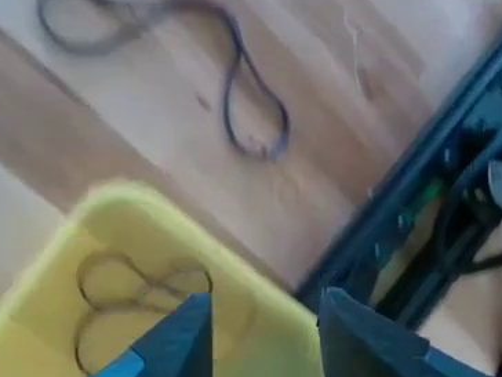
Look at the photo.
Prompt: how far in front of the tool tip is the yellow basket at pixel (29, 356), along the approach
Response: ~78 millimetres.

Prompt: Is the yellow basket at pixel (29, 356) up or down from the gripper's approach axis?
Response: Down.

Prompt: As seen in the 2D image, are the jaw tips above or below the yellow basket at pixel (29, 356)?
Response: Above.

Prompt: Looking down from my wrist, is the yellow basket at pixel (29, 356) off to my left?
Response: Yes.

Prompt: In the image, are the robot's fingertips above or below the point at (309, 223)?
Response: Below.

